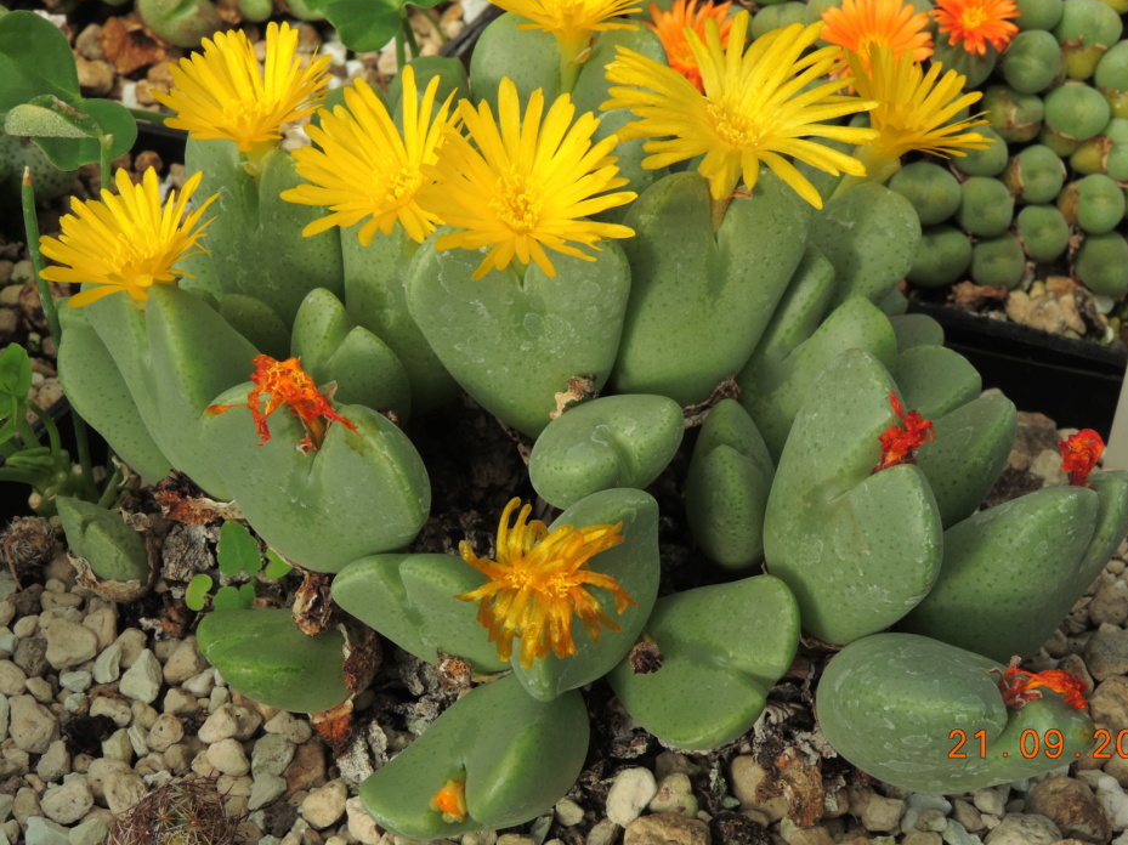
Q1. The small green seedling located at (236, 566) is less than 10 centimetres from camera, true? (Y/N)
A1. N

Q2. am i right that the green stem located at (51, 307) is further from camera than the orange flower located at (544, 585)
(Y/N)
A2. Y

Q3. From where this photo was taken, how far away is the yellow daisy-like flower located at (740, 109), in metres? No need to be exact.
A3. Somewhere near 0.21 metres.

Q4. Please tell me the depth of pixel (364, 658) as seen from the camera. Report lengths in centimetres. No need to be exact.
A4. Roughly 22 centimetres from the viewpoint.

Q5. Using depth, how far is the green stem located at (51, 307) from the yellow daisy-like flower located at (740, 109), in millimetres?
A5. roughly 99 millimetres

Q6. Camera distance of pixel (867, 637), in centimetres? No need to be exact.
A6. 21 centimetres, roughly.

